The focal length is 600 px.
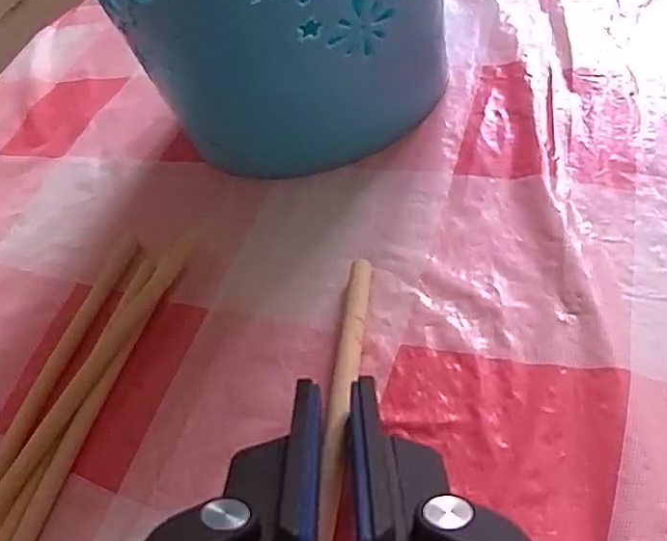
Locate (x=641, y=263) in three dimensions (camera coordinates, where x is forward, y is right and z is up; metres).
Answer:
(0.133, 0.076, 0.001)

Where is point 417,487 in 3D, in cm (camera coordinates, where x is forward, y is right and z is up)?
(8.8, 1.3, -3.4)

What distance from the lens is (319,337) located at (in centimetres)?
14.7

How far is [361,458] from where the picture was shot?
0.098 meters

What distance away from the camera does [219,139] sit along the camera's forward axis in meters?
0.181

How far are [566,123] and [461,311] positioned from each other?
74mm

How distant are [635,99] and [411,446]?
0.137 m

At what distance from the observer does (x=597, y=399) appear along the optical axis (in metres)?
0.116

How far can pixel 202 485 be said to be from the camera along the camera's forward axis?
0.421 feet

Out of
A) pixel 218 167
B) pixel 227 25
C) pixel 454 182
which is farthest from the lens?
pixel 218 167

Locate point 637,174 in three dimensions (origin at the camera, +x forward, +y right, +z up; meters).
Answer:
(0.150, 0.085, 0.027)

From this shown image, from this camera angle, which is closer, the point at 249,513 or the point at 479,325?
the point at 249,513

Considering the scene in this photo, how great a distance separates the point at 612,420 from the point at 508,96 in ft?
0.372

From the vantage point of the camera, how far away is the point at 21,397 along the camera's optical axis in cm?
15.8

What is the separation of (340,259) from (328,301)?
0.044 ft

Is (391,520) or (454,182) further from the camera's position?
(454,182)

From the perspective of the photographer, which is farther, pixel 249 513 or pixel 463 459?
pixel 463 459

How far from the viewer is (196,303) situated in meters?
0.164

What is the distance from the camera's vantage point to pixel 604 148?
158 millimetres

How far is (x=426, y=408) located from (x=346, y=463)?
2.1 centimetres

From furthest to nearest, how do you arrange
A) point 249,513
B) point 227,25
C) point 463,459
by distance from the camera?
point 227,25 > point 463,459 > point 249,513

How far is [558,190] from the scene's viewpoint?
153 mm

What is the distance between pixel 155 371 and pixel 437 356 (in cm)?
7.4
